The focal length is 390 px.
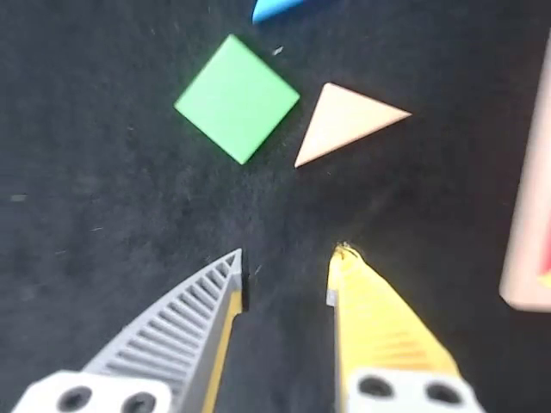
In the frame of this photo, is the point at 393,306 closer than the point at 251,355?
Yes

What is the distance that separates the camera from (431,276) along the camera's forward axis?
0.174m

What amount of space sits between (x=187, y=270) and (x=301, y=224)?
55 millimetres

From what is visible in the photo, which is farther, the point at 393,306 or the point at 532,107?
the point at 532,107

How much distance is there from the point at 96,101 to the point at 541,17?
0.180 metres

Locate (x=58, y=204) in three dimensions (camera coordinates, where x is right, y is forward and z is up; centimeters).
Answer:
(-9.0, 17.1, -0.1)

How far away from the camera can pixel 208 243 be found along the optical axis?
17.3 centimetres

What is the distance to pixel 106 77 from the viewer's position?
0.159 meters

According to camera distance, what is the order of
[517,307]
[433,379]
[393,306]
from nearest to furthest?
[433,379] → [393,306] → [517,307]

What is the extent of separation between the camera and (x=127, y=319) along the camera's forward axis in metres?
0.181

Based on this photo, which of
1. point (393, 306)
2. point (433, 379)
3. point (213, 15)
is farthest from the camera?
point (213, 15)

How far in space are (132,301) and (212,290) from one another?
0.085m

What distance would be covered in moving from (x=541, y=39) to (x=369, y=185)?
0.086m

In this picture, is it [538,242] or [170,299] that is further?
[538,242]

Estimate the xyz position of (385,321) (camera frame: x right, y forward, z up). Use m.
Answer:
(0.029, 0.096, -0.029)

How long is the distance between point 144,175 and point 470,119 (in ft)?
0.449

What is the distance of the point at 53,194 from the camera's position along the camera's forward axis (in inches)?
6.70

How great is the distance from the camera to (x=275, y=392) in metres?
0.187

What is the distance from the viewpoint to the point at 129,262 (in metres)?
0.176

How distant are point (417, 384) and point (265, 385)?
0.424ft

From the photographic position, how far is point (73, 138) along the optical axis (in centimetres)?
16.5

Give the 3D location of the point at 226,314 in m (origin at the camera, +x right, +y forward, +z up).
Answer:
(-0.011, 0.110, -0.032)

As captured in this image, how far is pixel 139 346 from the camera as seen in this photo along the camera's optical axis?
8.8 cm
